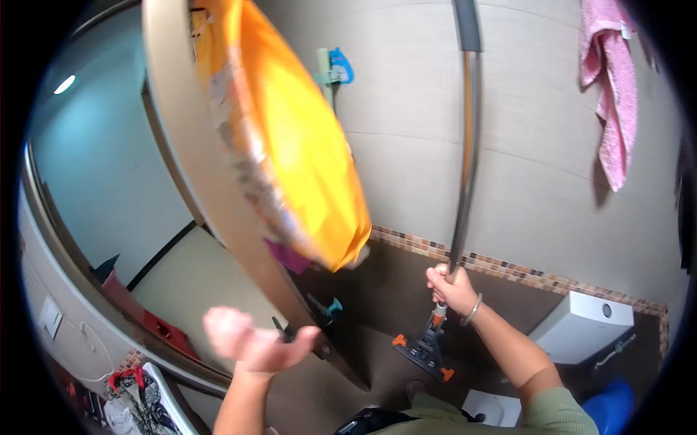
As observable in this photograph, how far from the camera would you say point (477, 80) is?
16.9 centimetres

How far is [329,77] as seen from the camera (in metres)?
0.43

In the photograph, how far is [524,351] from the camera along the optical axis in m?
0.25

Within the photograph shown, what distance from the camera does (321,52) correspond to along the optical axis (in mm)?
394

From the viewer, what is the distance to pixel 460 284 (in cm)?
35.1

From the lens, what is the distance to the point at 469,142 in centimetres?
21.2

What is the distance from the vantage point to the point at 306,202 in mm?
208

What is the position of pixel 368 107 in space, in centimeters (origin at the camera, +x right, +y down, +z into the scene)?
(2.5, -27.0, 48.9)

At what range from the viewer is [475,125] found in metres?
0.20

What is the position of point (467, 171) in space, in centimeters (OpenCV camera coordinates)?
(12.9, -5.7, 23.6)

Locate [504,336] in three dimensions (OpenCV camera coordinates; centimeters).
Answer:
(24.5, 19.8, 27.6)

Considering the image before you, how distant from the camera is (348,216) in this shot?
0.25 m

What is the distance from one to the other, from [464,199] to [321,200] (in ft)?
0.58
